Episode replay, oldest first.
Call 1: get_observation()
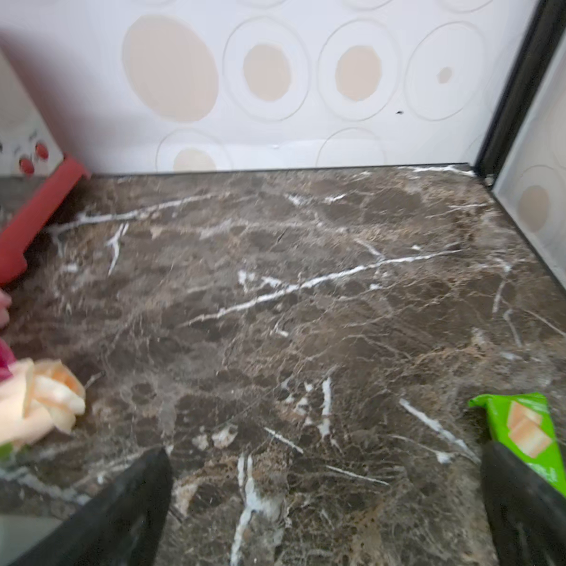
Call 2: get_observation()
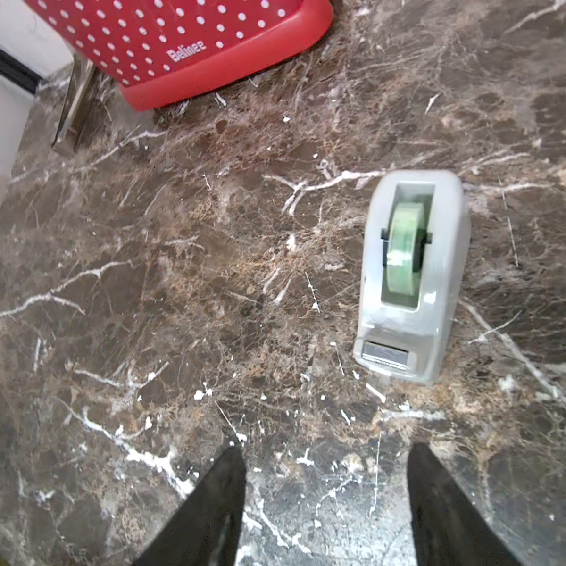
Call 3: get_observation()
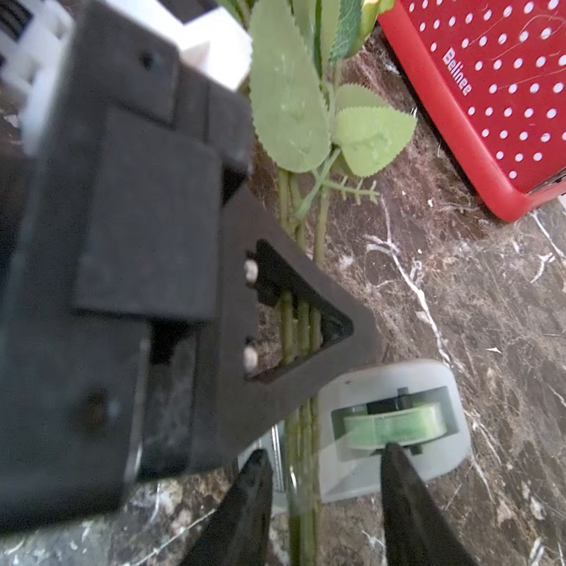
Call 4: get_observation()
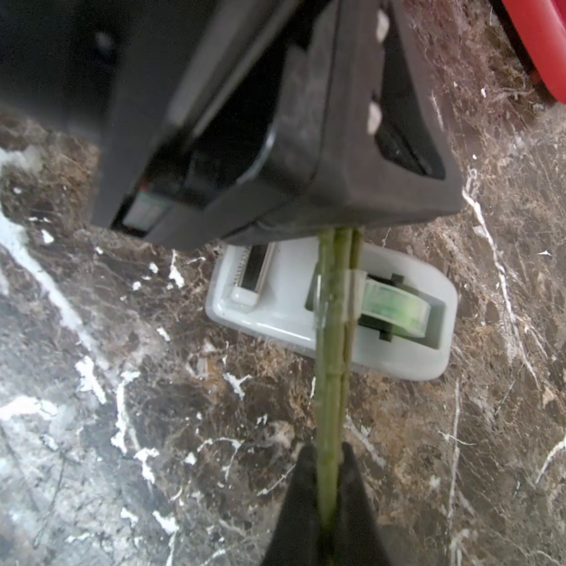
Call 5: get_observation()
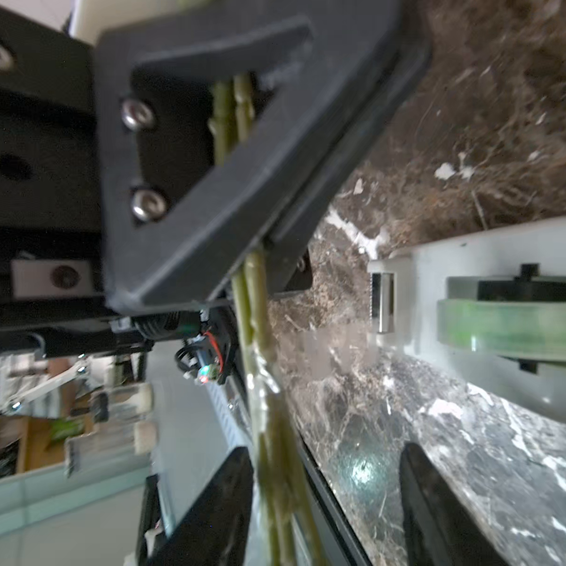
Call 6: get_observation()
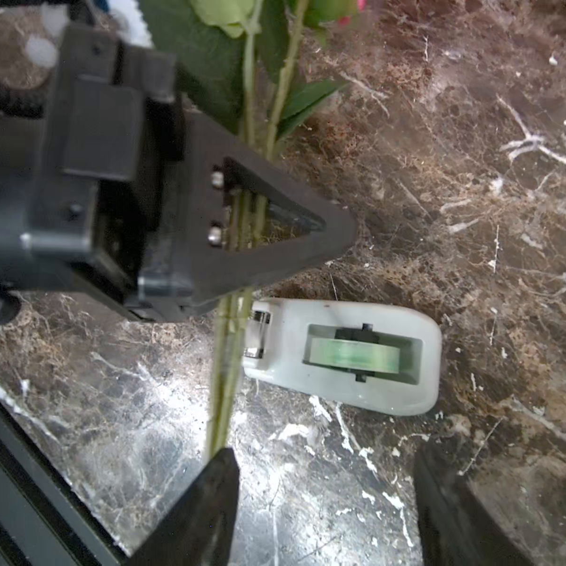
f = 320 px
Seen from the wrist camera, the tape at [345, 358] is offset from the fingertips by 1.0 centimeters to the right.
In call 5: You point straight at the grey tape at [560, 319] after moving 6.1 centimeters to the right and 4.2 centimeters up.
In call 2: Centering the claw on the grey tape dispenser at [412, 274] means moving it 4.6 centimeters to the right and 1.4 centimeters up.
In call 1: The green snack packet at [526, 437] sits 16.2 centimeters from the gripper's fingertips.
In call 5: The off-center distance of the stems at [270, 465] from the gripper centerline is 1.3 centimeters to the left.
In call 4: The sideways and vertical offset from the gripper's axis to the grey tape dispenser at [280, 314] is 2.1 centimeters to the left and 1.3 centimeters up.
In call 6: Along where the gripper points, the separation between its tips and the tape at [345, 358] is 7.1 centimeters.
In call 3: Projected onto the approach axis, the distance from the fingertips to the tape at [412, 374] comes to 6.8 centimeters.
